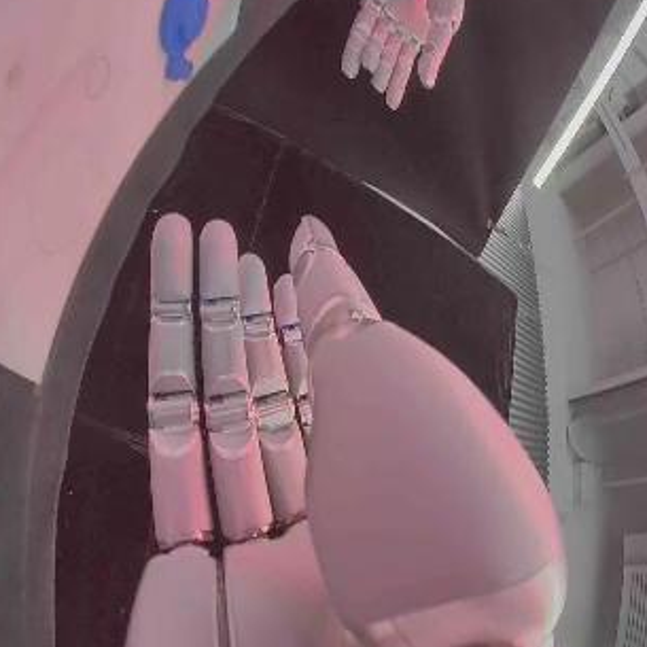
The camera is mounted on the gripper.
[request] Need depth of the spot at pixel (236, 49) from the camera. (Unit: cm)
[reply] roughly 36.2 centimeters
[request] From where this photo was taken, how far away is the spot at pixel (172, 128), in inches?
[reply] roughly 11.1 inches
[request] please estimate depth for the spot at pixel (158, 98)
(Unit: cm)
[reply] roughly 22.3 centimeters
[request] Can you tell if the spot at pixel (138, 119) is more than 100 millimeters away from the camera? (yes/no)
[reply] yes
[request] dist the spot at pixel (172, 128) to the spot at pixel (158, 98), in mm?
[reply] roughly 61 millimeters
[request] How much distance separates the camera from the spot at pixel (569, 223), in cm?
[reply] roughly 194.0 centimeters
